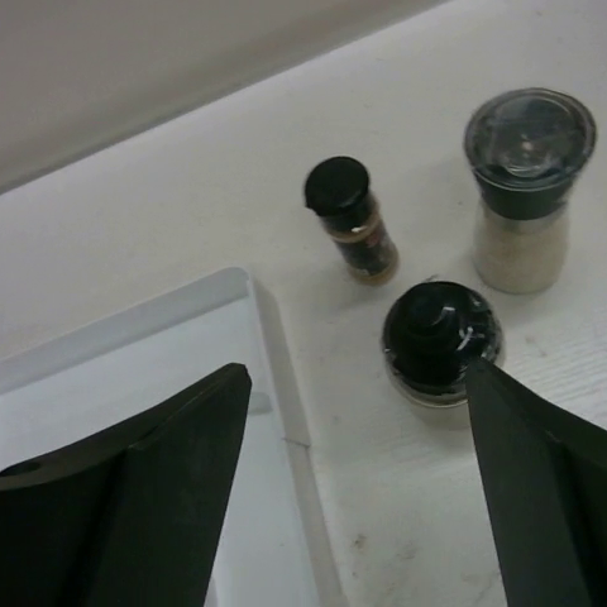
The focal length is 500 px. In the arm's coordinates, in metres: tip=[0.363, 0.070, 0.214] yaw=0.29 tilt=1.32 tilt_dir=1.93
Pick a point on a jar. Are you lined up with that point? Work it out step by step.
Jar: pixel (529, 144)
Where the gripper would land if lowered straight down: (441, 460)
Gap right in the picture ≈ 0.069 m
Gap up in the picture ≈ 0.127 m
Picture right, in the arm's axes = (cos(yaw), sin(yaw)) = (cos(0.29), sin(0.29)) = (0.958, 0.286)
Picture up, in the arm's axes = (-sin(yaw), cos(yaw)) = (-0.286, 0.958)
Move = gap right · picture right + gap up · picture up = 0.069 · (0.958, 0.286) + 0.127 · (-0.286, 0.958) = (0.030, 0.141) m
Goal = tip + move = (0.363, 0.070) + (0.030, 0.141) = (0.393, 0.211) m
Length of the move = √(0.030² + 0.141²) = 0.144 m
Lined up (within 0.02 m)? 0.144 ≥ 0.02, so no
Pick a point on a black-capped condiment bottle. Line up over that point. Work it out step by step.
Black-capped condiment bottle: pixel (338, 192)
Where the gripper would land if lowered straight down: (441, 460)
Gap right in the picture ≈ -0.036 m
Gap up in the picture ≈ 0.137 m
Picture right, in the arm's axes = (cos(yaw), sin(yaw)) = (cos(0.29), sin(0.29)) = (0.958, 0.286)
Picture up, in the arm's axes = (-sin(yaw), cos(yaw)) = (-0.286, 0.958)
Move = gap right · picture right + gap up · picture up = -0.036 · (0.958, 0.286) + 0.137 · (-0.286, 0.958) = (-0.074, 0.121) m
Goal = tip + move = (0.363, 0.070) + (-0.074, 0.121) = (0.289, 0.191) m
Length of the move = √((-0.074)² + 0.121²) = 0.142 m
Already lined up (within 0.02 m)? 0.142 ≥ 0.02, so no
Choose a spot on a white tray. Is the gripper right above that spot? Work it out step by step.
White tray: pixel (43, 398)
Where the gripper would land if lowered straight down: (441, 460)
Gap right in the picture ≈ -0.320 m
Gap up in the picture ≈ 0.060 m
Picture right, in the arm's axes = (cos(yaw), sin(yaw)) = (cos(0.29), sin(0.29)) = (0.958, 0.286)
Picture up, in the arm's axes = (-sin(yaw), cos(yaw)) = (-0.286, 0.958)
Move = gap right · picture right + gap up · picture up = -0.320 · (0.958, 0.286) + 0.060 · (-0.286, 0.958) = (-0.324, -0.034) m
Goal = tip + move = (0.363, 0.070) + (-0.324, -0.034) = (0.039, 0.036) m
Length of the move = √((-0.324)² + (-0.034)²) = 0.326 m
Lined up (within 0.02 m)? 0.326 ≥ 0.02, so no
